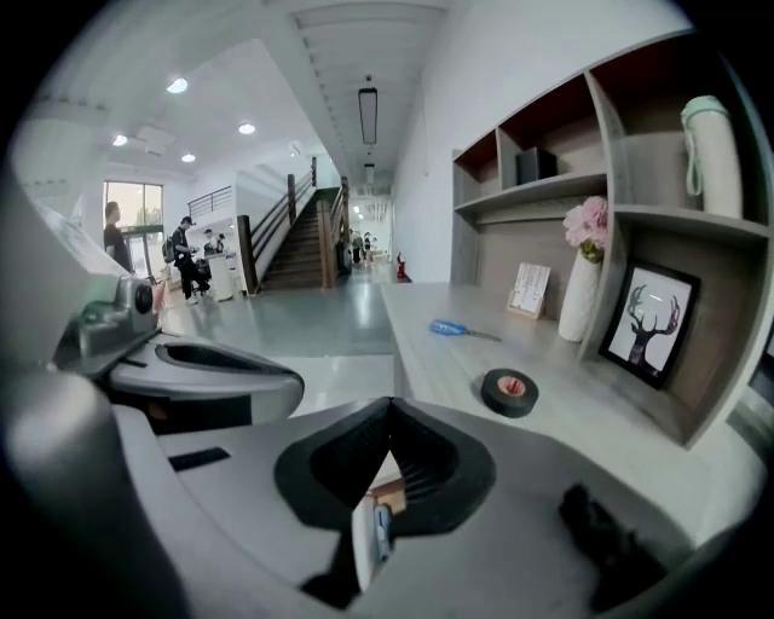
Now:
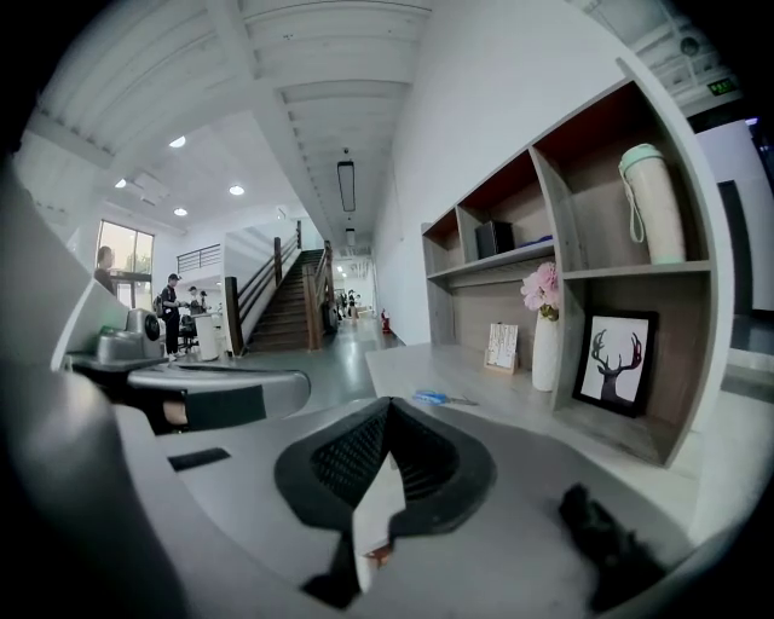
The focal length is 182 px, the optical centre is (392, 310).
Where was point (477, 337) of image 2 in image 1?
[500, 280]
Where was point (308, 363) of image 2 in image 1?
[322, 302]
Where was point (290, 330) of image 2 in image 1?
[304, 269]
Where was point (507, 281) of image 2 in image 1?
[544, 218]
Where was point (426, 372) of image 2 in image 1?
[444, 308]
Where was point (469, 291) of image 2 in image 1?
[499, 229]
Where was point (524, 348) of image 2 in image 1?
[551, 296]
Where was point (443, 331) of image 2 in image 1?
[464, 271]
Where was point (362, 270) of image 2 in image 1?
[379, 211]
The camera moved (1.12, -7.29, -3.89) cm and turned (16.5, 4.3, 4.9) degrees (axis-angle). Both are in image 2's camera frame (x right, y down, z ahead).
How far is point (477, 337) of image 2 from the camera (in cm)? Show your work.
Same point in image 1: (500, 280)
Lens distortion: too large to triangulate
Depth by eye ≈ 72.0 cm
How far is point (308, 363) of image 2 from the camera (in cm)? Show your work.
Same point in image 1: (322, 302)
Lens distortion: small
Without the rotation = (322, 302) rotated by (-16.5, -4.3, -4.9) degrees = (305, 363)
Shift in x = 305 - 308 = -3 px, too small to triangulate
Depth by eye ≈ 207.6 cm
